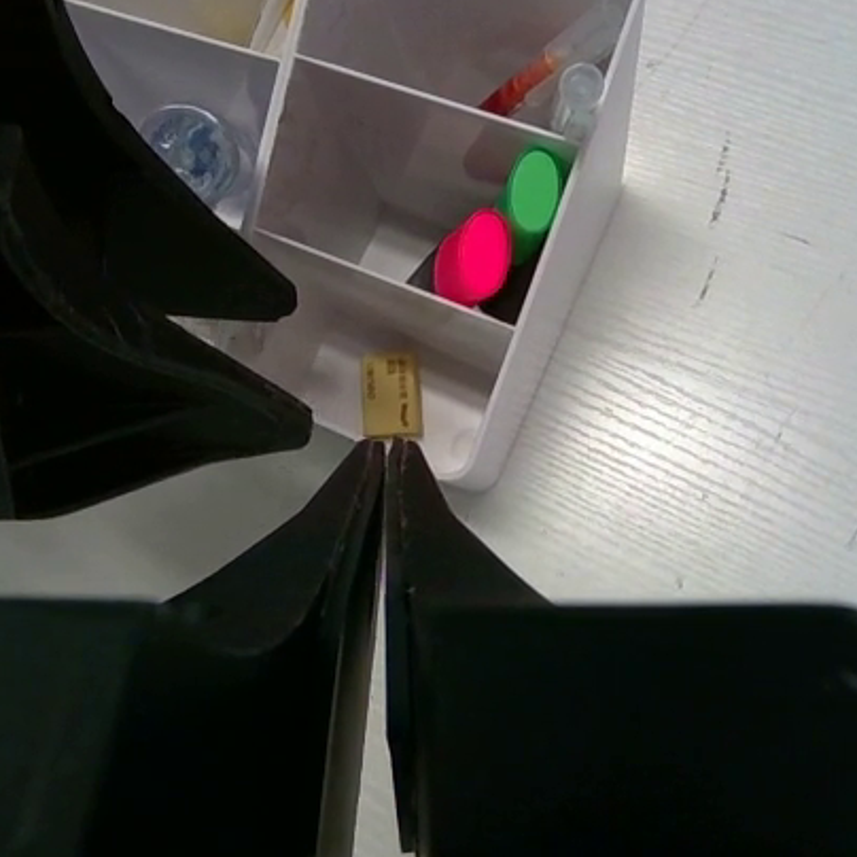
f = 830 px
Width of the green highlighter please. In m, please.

0.015 meters.

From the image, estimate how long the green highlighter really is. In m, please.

0.029 meters.

